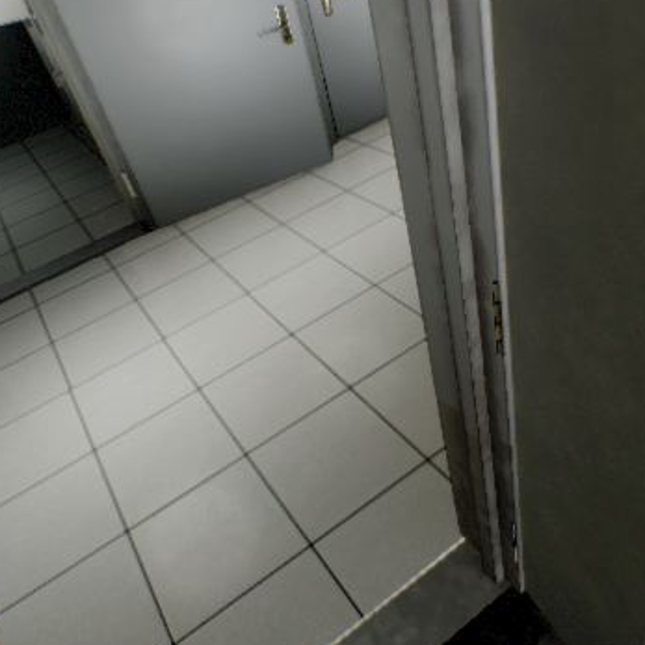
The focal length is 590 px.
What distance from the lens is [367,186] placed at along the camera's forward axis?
12.7 ft

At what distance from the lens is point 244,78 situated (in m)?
3.73

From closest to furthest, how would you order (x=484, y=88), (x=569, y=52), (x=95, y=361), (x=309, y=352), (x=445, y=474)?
1. (x=569, y=52)
2. (x=484, y=88)
3. (x=445, y=474)
4. (x=309, y=352)
5. (x=95, y=361)

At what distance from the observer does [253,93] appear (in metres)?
3.80

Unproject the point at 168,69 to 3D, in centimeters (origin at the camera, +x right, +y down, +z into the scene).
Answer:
(-92, -151, 354)

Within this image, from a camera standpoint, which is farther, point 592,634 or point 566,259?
point 592,634

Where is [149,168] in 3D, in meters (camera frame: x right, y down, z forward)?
(-1.10, -0.99, 3.80)

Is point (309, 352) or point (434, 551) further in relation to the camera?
point (309, 352)

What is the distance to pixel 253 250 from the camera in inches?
141

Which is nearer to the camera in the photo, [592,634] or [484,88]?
[484,88]

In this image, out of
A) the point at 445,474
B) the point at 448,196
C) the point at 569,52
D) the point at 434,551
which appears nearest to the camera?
the point at 569,52

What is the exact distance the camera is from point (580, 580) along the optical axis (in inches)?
50.4

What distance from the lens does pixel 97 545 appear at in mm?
2171

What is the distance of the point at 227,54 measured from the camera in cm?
362

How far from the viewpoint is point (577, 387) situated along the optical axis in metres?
0.96

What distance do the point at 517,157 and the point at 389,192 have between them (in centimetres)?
296

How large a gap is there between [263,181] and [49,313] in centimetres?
162

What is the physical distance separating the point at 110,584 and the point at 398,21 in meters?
1.94

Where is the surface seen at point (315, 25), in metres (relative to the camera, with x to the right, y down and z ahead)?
(-0.05, -2.04, 4.06)

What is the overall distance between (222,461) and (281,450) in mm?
241

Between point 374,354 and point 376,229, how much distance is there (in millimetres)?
1062

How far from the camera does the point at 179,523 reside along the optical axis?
2.16m

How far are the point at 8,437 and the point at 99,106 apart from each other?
199cm
